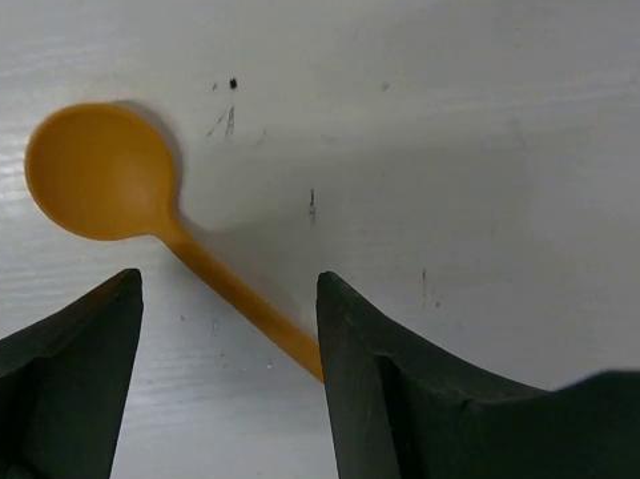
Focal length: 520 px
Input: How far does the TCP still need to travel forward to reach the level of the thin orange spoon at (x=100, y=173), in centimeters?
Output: about 3.0 cm
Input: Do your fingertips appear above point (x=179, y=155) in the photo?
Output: no
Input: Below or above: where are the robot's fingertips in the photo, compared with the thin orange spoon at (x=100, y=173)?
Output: below
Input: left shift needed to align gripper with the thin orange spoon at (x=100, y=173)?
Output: yes
